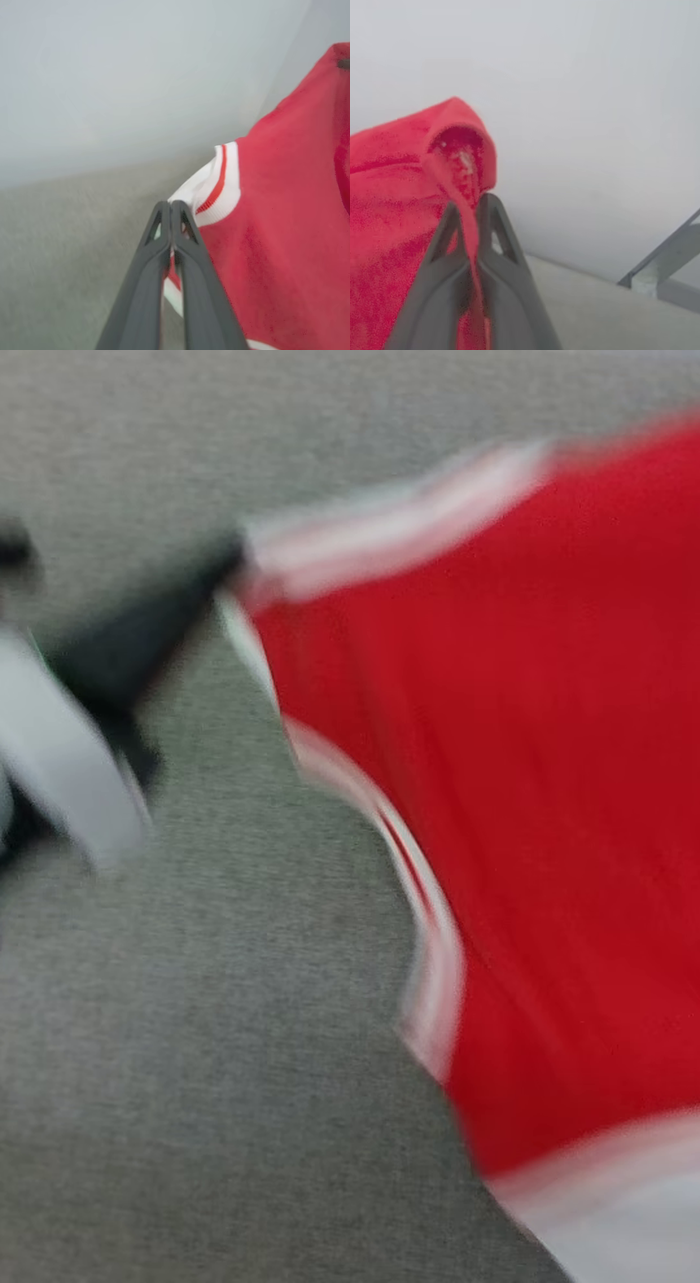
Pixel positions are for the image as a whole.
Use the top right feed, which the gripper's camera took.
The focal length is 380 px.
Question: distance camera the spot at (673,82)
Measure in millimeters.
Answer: 317 mm

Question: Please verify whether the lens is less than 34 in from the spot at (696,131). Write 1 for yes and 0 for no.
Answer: 1

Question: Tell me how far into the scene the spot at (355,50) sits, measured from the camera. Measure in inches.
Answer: 12.4 in

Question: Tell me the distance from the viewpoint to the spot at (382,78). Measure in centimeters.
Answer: 33.6 cm

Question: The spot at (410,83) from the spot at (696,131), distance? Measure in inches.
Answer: 10.1 in

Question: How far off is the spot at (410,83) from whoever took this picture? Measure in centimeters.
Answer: 33.8 cm

